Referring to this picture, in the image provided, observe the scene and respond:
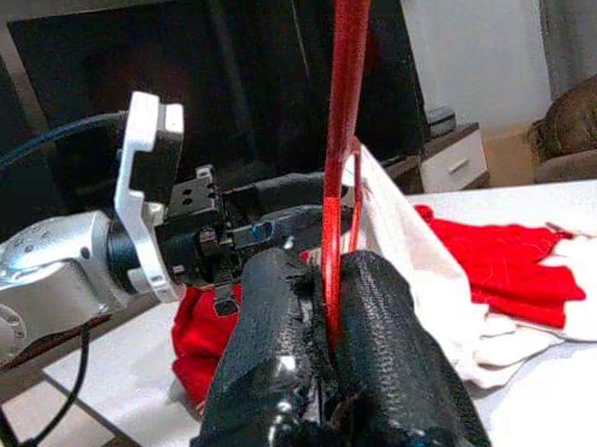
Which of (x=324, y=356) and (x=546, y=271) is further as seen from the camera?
(x=546, y=271)

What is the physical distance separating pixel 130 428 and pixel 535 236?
45.7 cm

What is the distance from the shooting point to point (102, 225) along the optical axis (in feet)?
0.910

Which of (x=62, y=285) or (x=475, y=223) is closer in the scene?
(x=62, y=285)

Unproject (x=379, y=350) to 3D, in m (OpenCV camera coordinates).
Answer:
(0.011, 0.017, 0.064)

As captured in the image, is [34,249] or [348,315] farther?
[34,249]

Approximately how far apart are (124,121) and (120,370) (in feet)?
1.425

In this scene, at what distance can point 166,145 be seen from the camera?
0.767 feet

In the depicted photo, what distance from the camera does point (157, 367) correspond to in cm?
55.8

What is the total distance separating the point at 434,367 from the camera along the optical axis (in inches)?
2.53

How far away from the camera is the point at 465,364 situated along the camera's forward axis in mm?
353

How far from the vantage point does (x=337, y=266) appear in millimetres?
78

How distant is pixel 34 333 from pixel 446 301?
285 mm

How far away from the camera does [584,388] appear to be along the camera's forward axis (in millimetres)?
334

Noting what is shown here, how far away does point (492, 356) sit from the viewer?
36.3cm

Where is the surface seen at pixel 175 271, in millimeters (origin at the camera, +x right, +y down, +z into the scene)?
(-69, 27, 268)

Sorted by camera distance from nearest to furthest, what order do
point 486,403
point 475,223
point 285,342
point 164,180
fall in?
point 285,342 → point 164,180 → point 486,403 → point 475,223

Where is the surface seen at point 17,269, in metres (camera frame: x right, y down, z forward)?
(-0.155, 0.025, 0.258)

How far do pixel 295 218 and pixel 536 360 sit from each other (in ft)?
0.797

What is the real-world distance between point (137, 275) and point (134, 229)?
0.032 metres

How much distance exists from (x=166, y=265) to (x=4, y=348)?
0.102 metres

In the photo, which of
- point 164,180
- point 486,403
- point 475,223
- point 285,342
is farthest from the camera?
point 475,223

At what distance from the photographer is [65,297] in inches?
10.40
